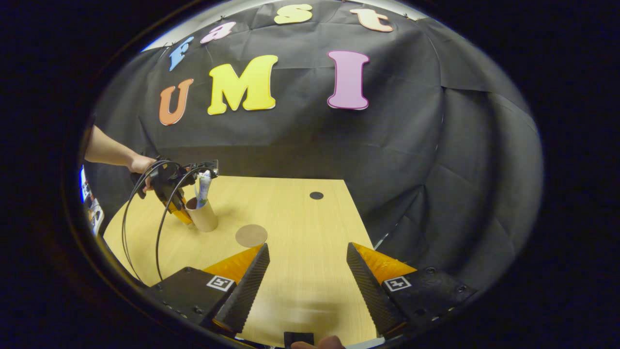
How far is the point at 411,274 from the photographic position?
0.214 feet

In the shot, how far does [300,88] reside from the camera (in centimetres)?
50.3

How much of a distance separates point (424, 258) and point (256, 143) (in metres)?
1.03

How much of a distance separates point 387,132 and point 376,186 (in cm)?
28.6

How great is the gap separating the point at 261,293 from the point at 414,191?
77.5 centimetres

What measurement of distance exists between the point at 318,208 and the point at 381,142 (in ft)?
1.29

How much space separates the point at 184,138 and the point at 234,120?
1.178 feet

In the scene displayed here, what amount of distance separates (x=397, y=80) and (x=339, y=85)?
0.848 ft

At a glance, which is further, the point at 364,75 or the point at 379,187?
the point at 379,187

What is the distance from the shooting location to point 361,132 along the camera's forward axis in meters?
0.57

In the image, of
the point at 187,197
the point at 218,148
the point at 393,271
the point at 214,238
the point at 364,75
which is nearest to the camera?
the point at 393,271

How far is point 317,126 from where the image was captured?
576 mm

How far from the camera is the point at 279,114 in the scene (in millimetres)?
562

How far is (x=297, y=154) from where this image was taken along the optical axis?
0.65m

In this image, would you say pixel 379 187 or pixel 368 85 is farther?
pixel 379 187

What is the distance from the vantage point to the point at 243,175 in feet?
2.32

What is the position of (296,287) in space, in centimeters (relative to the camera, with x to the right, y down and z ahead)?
(-3.1, 26.4, 25.4)

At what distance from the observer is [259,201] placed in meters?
0.54

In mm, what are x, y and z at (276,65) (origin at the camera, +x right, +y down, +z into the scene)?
(-136, -519, 454)

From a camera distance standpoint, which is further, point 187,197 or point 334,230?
point 187,197

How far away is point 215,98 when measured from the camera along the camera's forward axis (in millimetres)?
526

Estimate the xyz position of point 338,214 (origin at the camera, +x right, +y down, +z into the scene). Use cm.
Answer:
(9.2, 13.3, 49.9)

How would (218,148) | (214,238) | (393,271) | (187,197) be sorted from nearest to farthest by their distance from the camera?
1. (393,271)
2. (214,238)
3. (187,197)
4. (218,148)
